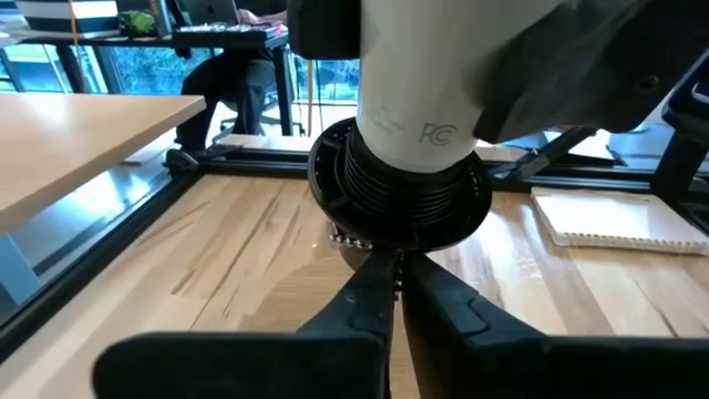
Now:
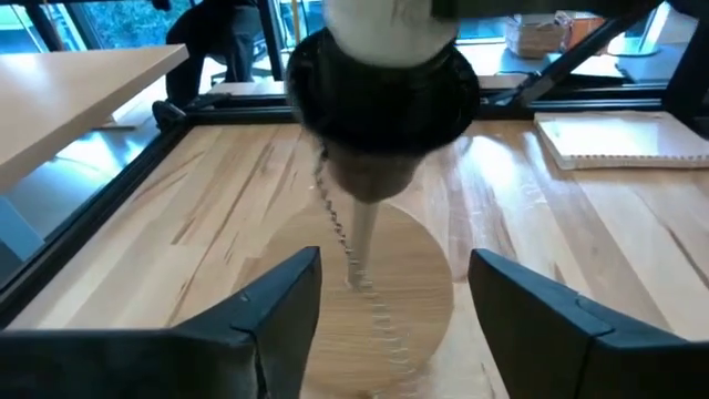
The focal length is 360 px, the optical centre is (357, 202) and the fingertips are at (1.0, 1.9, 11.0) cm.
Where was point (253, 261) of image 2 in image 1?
[249, 318]
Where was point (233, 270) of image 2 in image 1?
[231, 326]
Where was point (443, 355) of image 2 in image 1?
out of view
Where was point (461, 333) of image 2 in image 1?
out of view
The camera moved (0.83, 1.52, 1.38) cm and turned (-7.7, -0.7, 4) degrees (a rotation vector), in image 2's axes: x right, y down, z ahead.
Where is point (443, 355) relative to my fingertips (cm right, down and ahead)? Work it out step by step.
Same point in image 1: out of view, so can't triangulate
Depth by eye ≈ 26.2 cm
Right of the camera = (x - centre x) × depth / focal length = (443 - 357) × 26.2 / 360 = 6.3 cm
Down from the camera = (y - centre y) × depth / focal length = (355 - 202) × 26.2 / 360 = 11.1 cm
From the fingertips = (right, down, depth) - fingertips = (6.3, 11.1, 26.2) - (1.0, 1.9, 11.0) = (5.3, 9.2, 15.2) cm
Is that point where the fingertips would close? no
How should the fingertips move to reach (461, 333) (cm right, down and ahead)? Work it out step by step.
Same point in image 1: out of view, so can't triangulate
Depth by eye ≈ 27.4 cm
Right of the camera = (x - centre x) × depth / focal length = (461 - 357) × 27.4 / 360 = 7.9 cm
Down from the camera = (y - centre y) × depth / focal length = (333 - 202) × 27.4 / 360 = 10.0 cm
From the fingertips = (right, down, depth) - fingertips = (7.9, 10.0, 27.4) - (1.0, 1.9, 11.0) = (6.9, 8.1, 16.4) cm
Is that point where the fingertips would close? no
